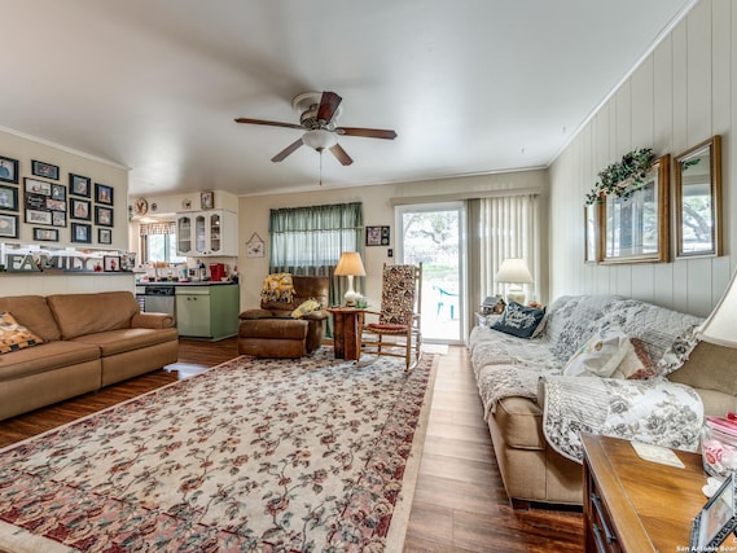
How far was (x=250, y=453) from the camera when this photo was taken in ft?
6.05

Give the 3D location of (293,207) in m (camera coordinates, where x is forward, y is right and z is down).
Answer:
(5.18, -1.24, -1.14)

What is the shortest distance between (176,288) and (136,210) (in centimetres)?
189

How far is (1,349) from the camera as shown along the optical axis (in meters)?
2.44

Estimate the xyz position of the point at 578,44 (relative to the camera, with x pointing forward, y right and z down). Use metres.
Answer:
(1.85, 1.26, -1.40)

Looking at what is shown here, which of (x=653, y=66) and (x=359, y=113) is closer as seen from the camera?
(x=653, y=66)

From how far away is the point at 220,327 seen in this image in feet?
16.5

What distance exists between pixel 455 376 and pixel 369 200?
2867 millimetres

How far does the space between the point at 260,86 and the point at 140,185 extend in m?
3.86

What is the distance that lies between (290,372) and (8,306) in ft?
8.29

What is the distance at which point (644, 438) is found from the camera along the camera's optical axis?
125 centimetres

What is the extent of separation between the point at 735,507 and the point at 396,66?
240cm

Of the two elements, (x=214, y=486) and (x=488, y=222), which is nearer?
(x=214, y=486)

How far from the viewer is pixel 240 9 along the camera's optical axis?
63.0 inches

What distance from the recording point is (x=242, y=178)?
4.53 meters

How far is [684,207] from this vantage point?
1.66m

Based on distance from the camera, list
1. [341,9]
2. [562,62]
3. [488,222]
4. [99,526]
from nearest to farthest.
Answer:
[99,526], [341,9], [562,62], [488,222]

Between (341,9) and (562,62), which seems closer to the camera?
(341,9)

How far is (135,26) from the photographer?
1722mm

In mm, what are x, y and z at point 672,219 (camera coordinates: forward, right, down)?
(1751, 1742, -326)

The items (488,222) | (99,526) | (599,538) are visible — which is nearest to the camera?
(599,538)

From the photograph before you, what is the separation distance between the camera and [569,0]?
1532 mm

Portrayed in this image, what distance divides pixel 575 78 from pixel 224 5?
2.28 meters
